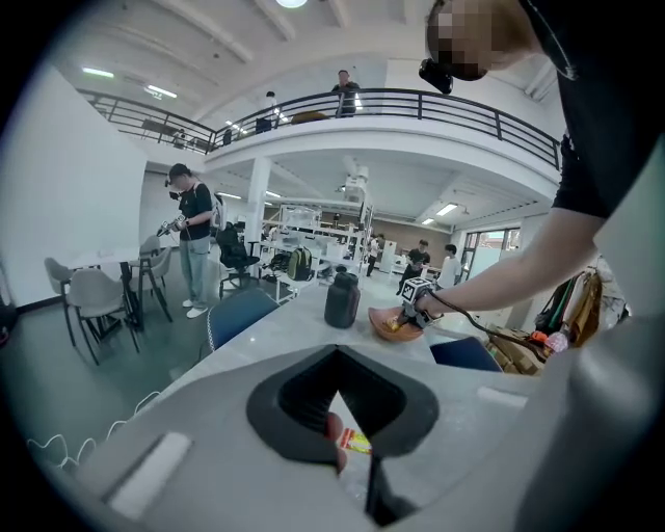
From the camera, how far is the spot at (340, 126) (feet)? Number only.
5.6
Distance of the spot at (362, 229) from the lens (feet)? Number only.
6.8
the depth at the spot at (346, 331) (feet)? Number only.
2.0
Estimate the distance from the camera to the spot at (272, 158). [feet] Number only.
7.8
If you measured straight from the spot at (194, 280) to the spot at (362, 229) with a ruler, what would you get (feet)? Number only.
7.3
depth from camera for the spot at (446, 228)
[feet] Number only.
15.0
Give me the depth of the spot at (194, 280). [feet] Number only.
5.0
I want to know how far the spot at (314, 260) is from the camera. [feet] Number only.
7.0
